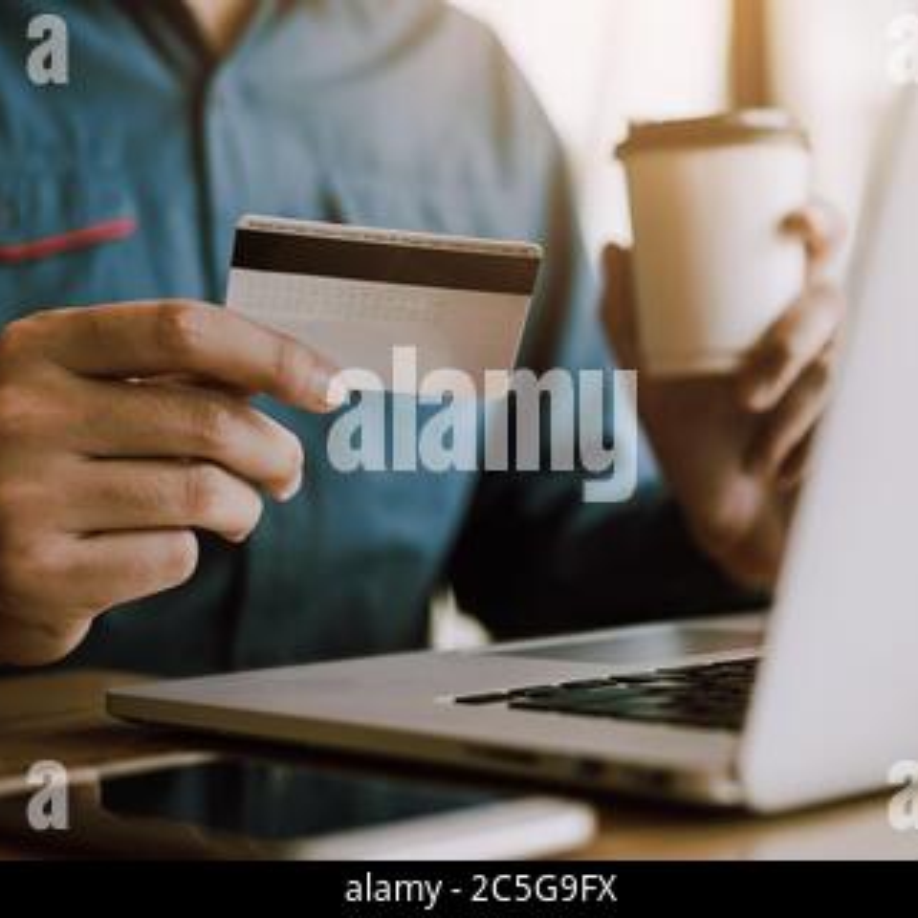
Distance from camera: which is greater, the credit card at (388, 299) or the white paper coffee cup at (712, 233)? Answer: white paper coffee cup
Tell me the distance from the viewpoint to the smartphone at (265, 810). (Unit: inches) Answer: 24.4
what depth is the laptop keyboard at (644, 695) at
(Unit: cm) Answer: 70.6
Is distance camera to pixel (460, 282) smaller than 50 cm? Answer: No.
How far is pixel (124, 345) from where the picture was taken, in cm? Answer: 77.1
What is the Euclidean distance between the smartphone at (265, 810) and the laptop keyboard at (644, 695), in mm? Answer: 135
